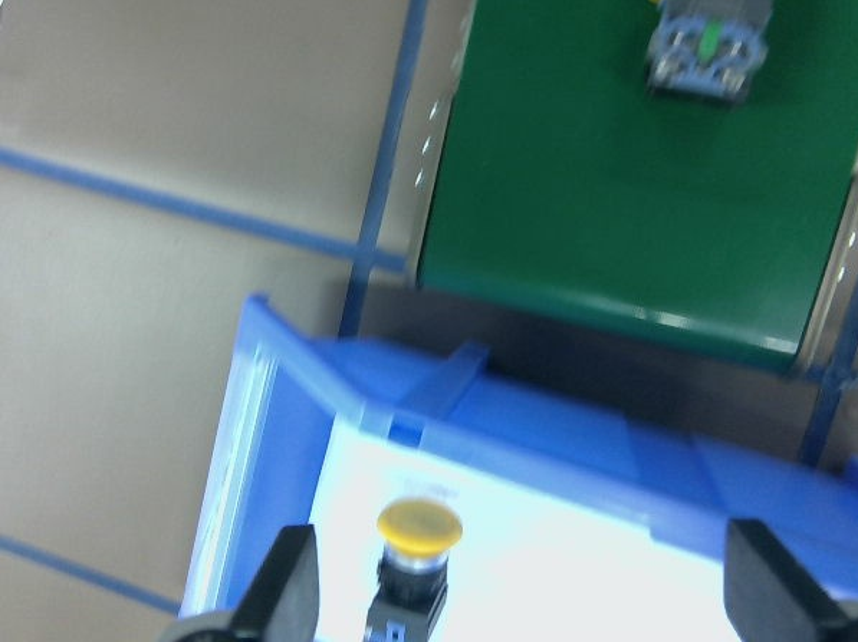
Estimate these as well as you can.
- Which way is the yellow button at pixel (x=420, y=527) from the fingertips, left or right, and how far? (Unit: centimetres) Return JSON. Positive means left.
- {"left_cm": 3.3}
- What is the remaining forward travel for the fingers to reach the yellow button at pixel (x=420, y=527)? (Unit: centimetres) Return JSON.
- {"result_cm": 14.8}
